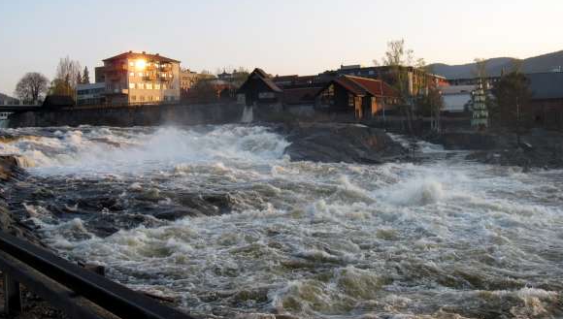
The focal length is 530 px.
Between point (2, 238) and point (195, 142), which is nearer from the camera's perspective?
point (2, 238)

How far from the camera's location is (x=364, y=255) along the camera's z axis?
11314 millimetres

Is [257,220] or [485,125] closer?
[257,220]

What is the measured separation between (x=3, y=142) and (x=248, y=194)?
17.2 meters

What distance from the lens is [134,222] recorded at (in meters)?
14.1

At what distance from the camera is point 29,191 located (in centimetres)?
1740

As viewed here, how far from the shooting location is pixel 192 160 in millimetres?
29029

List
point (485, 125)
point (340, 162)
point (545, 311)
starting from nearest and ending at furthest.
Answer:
point (545, 311) → point (340, 162) → point (485, 125)

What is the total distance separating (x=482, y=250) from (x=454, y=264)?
1.43 m

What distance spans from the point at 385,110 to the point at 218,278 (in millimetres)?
58338

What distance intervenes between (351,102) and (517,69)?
17.4m

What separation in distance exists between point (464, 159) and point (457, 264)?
2797 centimetres

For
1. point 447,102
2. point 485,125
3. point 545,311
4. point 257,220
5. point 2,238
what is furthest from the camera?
point 447,102

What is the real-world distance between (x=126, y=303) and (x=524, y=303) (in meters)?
7.11

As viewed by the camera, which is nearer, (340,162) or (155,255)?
(155,255)

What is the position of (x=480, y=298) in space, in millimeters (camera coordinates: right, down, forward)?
(3350, 2331, 8912)

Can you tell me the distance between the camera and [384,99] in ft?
218

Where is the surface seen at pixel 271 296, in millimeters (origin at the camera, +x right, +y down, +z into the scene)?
(-171, 2289, 8860)

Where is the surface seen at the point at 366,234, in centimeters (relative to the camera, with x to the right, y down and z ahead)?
(212, 187, 1327)

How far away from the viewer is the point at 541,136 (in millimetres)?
46527

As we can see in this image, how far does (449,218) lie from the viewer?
15428 mm

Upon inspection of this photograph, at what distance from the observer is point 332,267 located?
1055 centimetres

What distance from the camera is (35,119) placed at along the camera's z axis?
232ft
